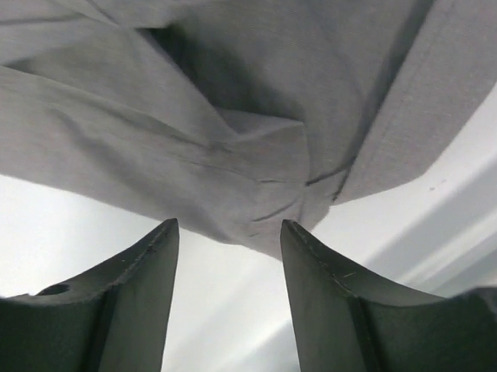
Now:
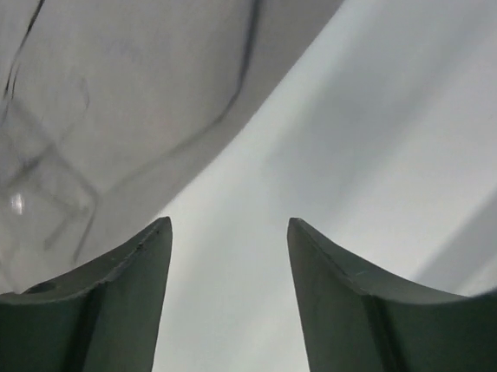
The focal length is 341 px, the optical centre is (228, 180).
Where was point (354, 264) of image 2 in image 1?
on the gripper
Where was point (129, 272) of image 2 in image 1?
on the gripper
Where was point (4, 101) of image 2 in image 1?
out of view
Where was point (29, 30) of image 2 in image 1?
out of view
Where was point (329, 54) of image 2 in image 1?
out of view
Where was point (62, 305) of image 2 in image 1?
on the gripper
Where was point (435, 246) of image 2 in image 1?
out of view
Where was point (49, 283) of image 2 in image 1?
on the gripper
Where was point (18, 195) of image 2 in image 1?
out of view
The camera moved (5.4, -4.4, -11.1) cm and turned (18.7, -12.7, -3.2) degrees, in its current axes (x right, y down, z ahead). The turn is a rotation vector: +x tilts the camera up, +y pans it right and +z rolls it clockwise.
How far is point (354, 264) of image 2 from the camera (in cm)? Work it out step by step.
In image 1: it moves with the camera, so can't triangulate
Depth ≈ 9.2 cm
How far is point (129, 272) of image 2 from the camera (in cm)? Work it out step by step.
In image 1: it moves with the camera, so can't triangulate
Depth ≈ 9.1 cm
